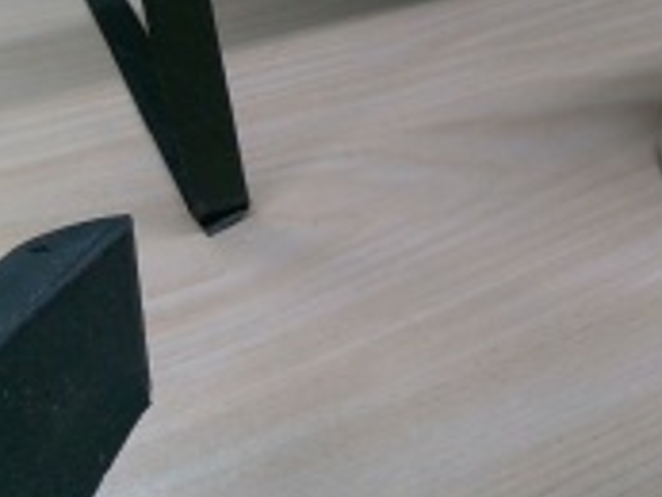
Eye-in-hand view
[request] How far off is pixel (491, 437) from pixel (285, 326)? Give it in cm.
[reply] 5.9 cm.
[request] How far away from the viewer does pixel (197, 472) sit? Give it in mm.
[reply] 184 mm.
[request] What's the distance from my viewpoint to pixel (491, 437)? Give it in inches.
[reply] 7.2 in.
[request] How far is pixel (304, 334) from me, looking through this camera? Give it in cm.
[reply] 21.0 cm.
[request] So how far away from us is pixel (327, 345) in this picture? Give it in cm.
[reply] 20.7 cm.
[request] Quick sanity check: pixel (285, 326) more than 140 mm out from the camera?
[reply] Yes.
